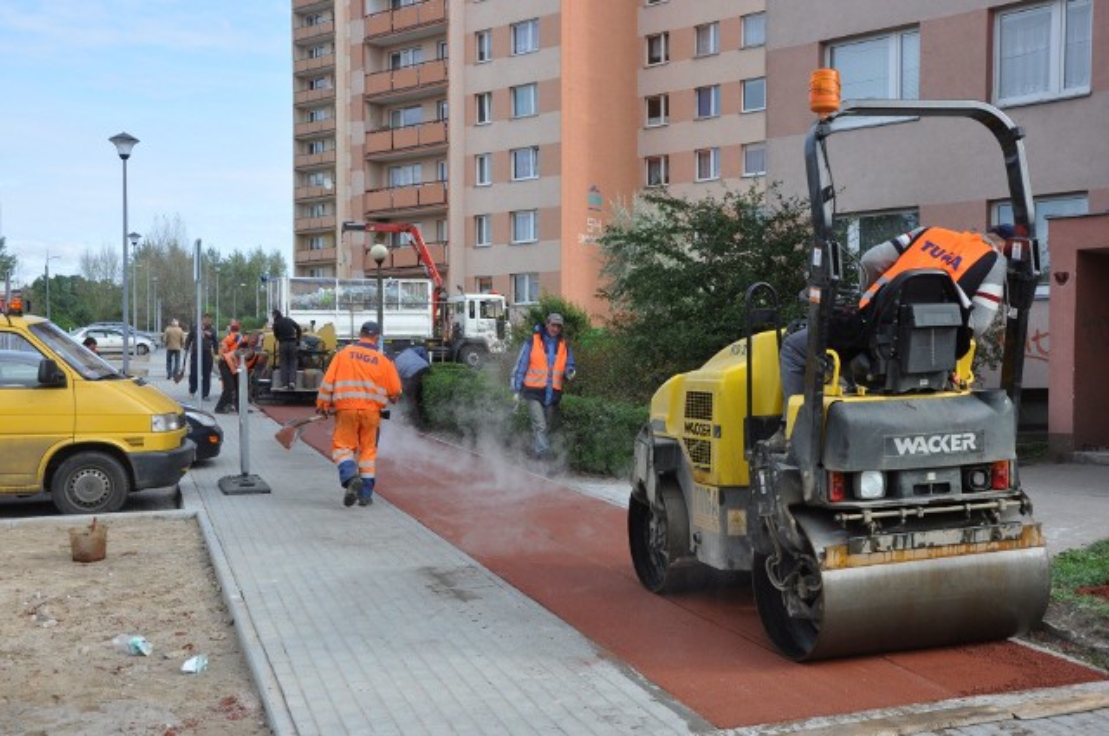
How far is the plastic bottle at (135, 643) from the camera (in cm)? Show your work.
Edge pixels: (111, 642), (153, 646)
Actual size ≈ 22.9 cm
Size in pixels = √((153 − 111)² + (646 − 642)²) = 42 px
Focal length ≈ 1190 px
Distance = focal length × actual size / size in pixels = 1190 × 22.9 / 42 = 648.8 cm
